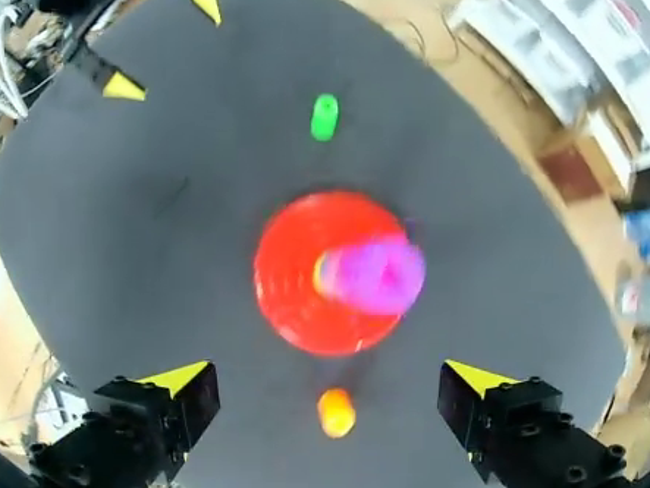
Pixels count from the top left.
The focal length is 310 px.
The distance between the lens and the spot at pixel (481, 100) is 121.0 cm.
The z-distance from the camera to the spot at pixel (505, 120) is 121.1 cm.
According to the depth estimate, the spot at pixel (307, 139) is 34.5 cm from the camera.
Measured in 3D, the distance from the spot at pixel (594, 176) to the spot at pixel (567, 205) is 29.3 cm.
